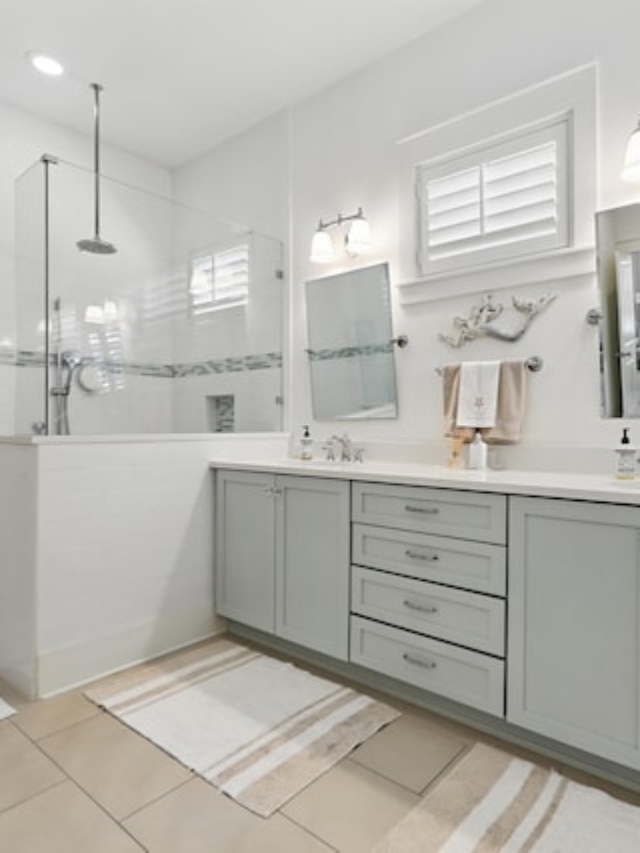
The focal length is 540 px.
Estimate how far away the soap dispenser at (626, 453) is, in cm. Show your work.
Opposite edges: (626, 427), (626, 479)
Physical span ≈ 18.2 cm
Span in pixels = 479 - 427 = 52 px
Depth = focal length * physical span / span in pixels = 540 * 18.2 / 52 = 189.0 cm
